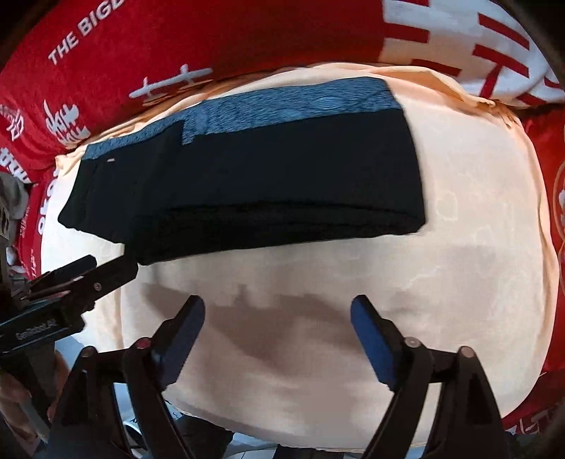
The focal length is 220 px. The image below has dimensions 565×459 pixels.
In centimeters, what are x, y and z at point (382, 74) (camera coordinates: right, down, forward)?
(11.7, -19.2, 18.0)

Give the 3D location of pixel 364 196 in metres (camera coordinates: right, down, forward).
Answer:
(0.062, -0.032, 0.154)

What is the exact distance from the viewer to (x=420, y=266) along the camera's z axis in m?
0.165

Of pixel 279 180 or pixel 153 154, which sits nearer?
pixel 279 180

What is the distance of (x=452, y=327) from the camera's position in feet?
0.485

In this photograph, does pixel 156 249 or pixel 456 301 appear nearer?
pixel 456 301

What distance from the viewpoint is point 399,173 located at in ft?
0.486

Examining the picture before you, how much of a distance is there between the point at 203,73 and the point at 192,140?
0.101 metres

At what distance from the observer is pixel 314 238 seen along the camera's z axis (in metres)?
0.182

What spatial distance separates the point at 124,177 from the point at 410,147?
1.190ft

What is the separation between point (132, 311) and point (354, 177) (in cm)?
31.8

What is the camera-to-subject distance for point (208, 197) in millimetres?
192

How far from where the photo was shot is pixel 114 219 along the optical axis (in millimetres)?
253

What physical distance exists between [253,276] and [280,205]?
0.070 metres

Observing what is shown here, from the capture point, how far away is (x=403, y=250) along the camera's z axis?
171 millimetres

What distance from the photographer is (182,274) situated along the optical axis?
0.218 metres

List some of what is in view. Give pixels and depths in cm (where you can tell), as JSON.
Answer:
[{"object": "black pants", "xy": [268, 184], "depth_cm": 17.8}, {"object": "peach sheet", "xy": [459, 247], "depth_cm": 15.5}, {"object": "red blanket", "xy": [211, 31]}]
